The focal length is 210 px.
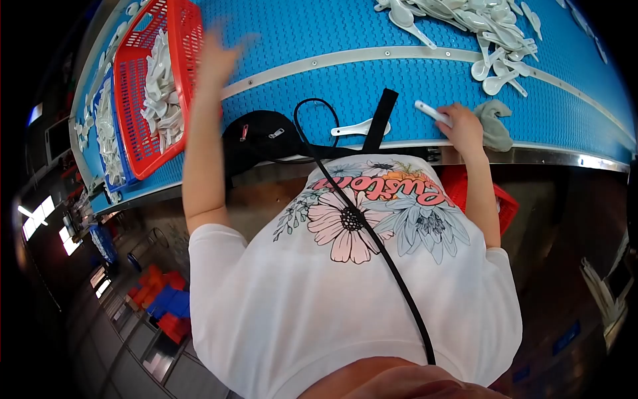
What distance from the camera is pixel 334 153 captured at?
1.320 feet

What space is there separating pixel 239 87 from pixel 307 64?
18.3 cm

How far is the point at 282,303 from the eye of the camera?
164 mm

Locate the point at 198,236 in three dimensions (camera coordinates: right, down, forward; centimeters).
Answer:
(-19.3, 4.3, 24.5)

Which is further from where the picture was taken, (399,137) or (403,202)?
(399,137)

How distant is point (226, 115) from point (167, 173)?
1.253ft

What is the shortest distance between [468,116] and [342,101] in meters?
0.27

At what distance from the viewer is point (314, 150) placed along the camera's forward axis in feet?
1.38

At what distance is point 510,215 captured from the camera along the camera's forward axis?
2.743 ft

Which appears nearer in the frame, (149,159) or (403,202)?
(403,202)

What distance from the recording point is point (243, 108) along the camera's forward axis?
437 mm

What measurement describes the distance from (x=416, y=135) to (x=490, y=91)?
0.729ft

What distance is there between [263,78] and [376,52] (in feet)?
0.86

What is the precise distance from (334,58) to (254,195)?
1162 millimetres

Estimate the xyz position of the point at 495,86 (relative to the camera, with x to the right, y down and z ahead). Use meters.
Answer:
(0.368, -0.273, 0.290)

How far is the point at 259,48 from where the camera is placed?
35.7cm

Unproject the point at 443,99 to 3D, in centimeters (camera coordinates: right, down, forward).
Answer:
(24.4, -23.8, 35.9)

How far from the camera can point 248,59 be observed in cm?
37.4

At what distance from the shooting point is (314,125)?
0.43 meters

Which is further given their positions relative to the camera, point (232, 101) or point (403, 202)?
point (232, 101)

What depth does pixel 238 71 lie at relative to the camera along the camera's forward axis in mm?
394
